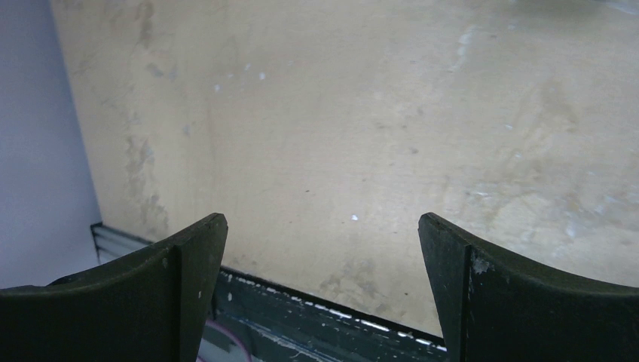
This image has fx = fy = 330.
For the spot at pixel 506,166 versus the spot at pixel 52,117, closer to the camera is the spot at pixel 506,166.
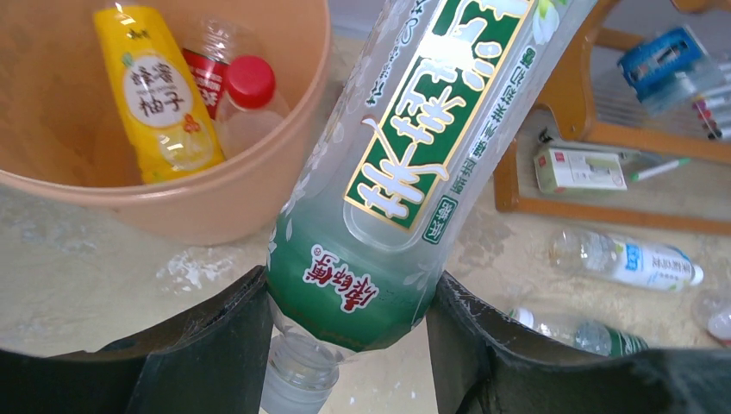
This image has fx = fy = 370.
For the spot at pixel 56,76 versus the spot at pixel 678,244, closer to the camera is the spot at pixel 56,76.
